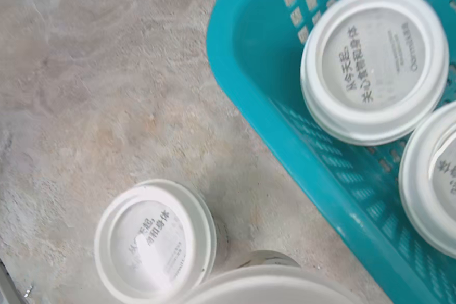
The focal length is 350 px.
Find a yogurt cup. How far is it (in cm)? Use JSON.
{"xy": [374, 64], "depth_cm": 17.4}
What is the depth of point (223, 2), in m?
0.162
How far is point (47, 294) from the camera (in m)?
0.301
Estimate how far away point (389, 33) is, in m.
0.173
